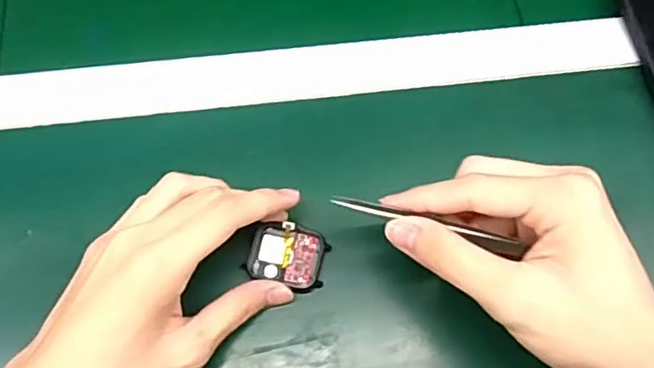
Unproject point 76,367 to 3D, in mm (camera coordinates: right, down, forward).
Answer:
(-123, 90, 278)

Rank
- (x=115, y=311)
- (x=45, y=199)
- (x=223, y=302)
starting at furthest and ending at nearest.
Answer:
1. (x=45, y=199)
2. (x=223, y=302)
3. (x=115, y=311)

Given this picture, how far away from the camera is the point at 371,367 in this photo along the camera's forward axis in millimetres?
328

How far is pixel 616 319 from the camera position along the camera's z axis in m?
0.249

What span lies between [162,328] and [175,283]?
26 millimetres

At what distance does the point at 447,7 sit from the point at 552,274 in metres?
0.305

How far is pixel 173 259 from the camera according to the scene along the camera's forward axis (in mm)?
277

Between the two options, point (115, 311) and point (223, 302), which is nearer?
point (115, 311)

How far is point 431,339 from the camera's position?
33.3 cm

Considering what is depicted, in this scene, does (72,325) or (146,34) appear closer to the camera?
(72,325)

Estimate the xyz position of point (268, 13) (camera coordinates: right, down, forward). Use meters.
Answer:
(-0.050, -0.147, 0.489)

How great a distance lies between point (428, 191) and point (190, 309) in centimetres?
14.5

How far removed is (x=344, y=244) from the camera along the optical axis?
359 millimetres

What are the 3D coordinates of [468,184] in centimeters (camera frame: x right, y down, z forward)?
(6.7, 0.0, 27.0)

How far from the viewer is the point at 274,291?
32.9 cm

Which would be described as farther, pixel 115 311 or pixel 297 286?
pixel 297 286

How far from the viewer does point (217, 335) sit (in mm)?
305

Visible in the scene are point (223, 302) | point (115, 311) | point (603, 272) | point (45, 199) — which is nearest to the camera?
point (603, 272)

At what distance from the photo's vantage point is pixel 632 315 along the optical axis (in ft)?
0.824

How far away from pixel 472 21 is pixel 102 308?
0.375 m

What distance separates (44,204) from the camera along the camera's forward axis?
19.86 inches

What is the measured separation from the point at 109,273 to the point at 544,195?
0.211m

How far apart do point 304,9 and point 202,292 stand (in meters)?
0.280
